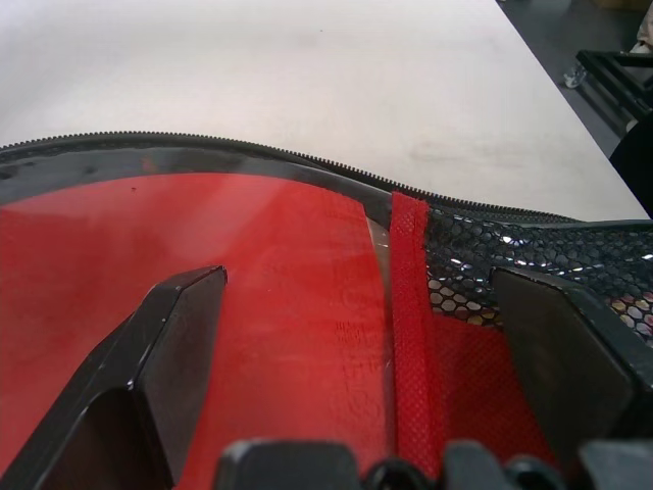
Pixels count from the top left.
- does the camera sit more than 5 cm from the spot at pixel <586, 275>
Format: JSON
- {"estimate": true}
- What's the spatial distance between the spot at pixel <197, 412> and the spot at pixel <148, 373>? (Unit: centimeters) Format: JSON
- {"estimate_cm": 2.1}
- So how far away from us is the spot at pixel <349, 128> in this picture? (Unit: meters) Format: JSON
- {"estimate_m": 0.189}
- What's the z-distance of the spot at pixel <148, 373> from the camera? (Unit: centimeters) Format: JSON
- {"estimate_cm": 6.0}
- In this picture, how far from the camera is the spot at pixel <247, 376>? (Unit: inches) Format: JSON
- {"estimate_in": 3.7}
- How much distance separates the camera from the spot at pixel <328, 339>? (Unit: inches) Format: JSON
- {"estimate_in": 3.9}
